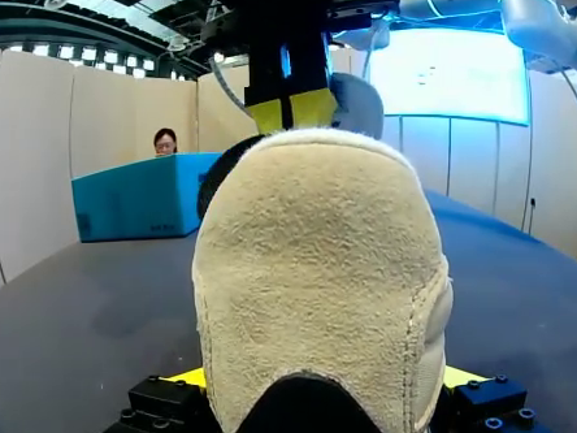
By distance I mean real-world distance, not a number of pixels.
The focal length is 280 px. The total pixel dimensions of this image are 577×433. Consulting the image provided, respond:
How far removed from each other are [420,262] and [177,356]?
164mm

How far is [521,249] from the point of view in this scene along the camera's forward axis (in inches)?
12.23

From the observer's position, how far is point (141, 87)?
2.17m

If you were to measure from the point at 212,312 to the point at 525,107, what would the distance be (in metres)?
1.83

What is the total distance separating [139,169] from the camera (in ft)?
1.42

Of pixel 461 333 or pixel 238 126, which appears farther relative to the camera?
pixel 238 126

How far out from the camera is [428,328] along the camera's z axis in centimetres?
6.3

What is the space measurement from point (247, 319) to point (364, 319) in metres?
0.03

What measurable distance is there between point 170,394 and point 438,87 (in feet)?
6.14

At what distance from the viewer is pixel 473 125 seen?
1.75 meters

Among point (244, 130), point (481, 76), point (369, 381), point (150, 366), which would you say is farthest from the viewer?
point (244, 130)

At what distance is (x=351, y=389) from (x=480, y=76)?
1.85 m

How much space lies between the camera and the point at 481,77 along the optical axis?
120.8 cm

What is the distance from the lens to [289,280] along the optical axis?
6.8 cm

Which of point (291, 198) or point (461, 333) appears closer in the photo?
point (291, 198)

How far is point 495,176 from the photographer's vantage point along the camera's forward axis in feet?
5.69

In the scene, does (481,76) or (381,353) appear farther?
(481,76)

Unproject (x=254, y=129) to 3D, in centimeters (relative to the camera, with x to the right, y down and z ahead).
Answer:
(-34.6, -84.3, 255.7)

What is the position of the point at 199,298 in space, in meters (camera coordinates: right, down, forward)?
(-0.028, 0.024, 0.078)

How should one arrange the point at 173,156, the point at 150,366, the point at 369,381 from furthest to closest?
the point at 173,156 → the point at 150,366 → the point at 369,381

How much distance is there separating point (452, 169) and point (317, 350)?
7.541 feet

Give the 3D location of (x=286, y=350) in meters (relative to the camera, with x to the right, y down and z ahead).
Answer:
(-0.001, 0.034, 0.064)

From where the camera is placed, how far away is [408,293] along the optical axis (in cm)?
6.4
